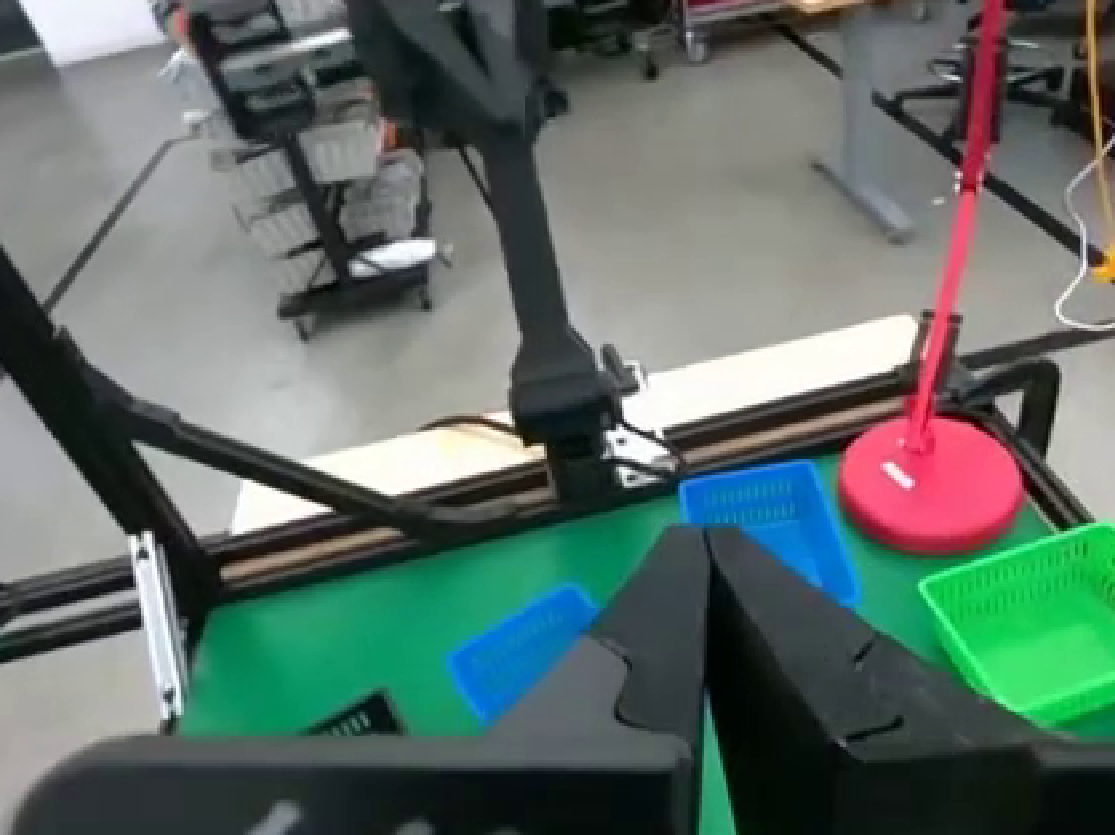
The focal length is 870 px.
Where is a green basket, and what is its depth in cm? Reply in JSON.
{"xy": [1070, 628], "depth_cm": 61.1}
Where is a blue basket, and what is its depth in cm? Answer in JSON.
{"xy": [508, 657], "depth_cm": 63.9}
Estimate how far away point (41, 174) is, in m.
4.343
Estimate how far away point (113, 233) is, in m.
3.812
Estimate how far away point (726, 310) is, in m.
2.571
